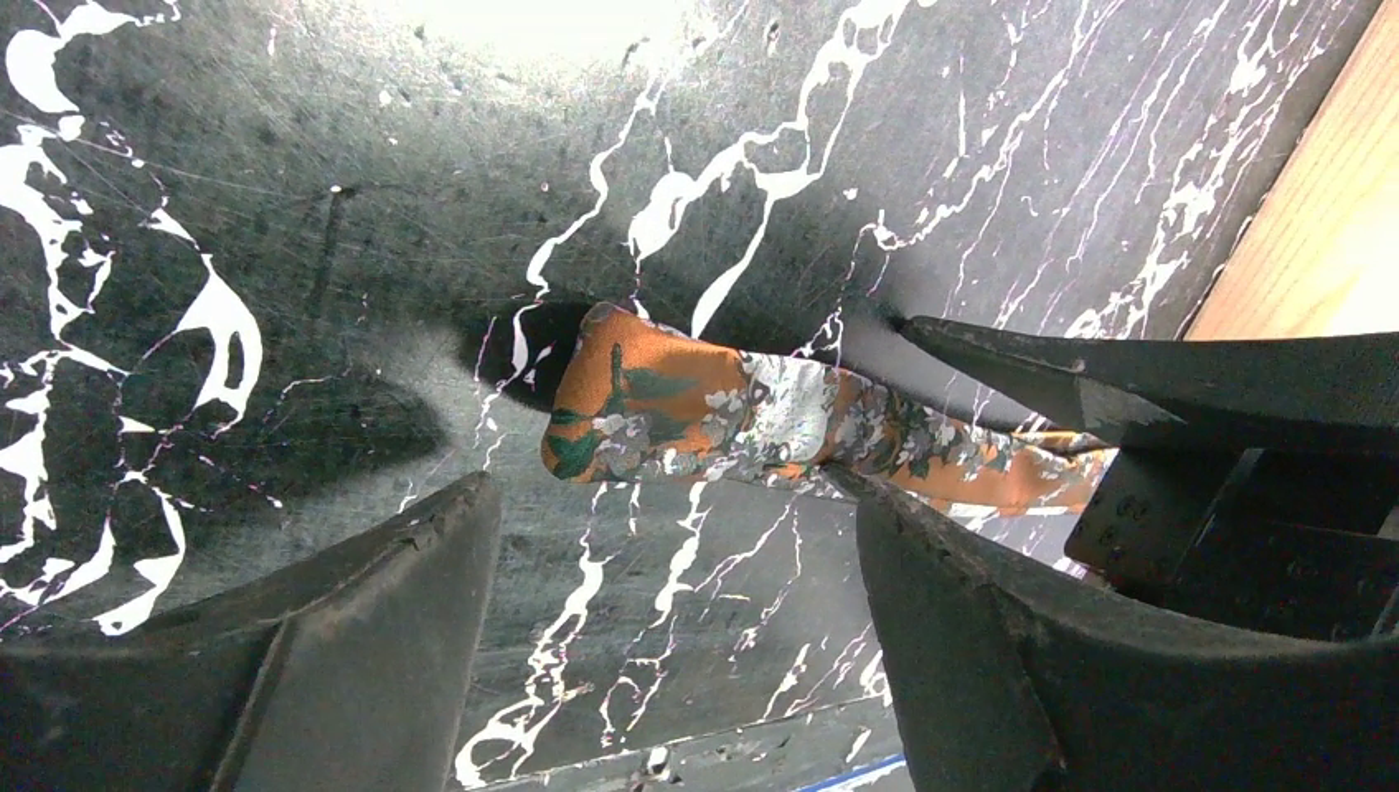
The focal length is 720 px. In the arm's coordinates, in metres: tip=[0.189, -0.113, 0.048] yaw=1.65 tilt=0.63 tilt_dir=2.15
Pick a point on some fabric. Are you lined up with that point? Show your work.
Fabric: at (682, 408)
Where the gripper would land, going straight down: (652, 464)
Error right in the image ~ 0.008 m
Error up in the image ~ 0.011 m
Image right, in the arm's axes = (cos(yaw), sin(yaw)) = (cos(1.65), sin(1.65)) = (-0.079, 0.997)
Image up, in the arm's axes = (-sin(yaw), cos(yaw)) = (-0.997, -0.079)
Move = error right * image right + error up * image up = 0.008 * (-0.079, 0.997) + 0.011 * (-0.997, -0.079) = (-0.012, 0.007) m
New position = tip + move = (0.189, -0.113) + (-0.012, 0.007) = (0.177, -0.106) m
Distance to move = sqrt((-0.012)**2 + 0.007**2) = 0.014 m
Lined up (within 0.02 m)? 0.014 < 0.02, so yes
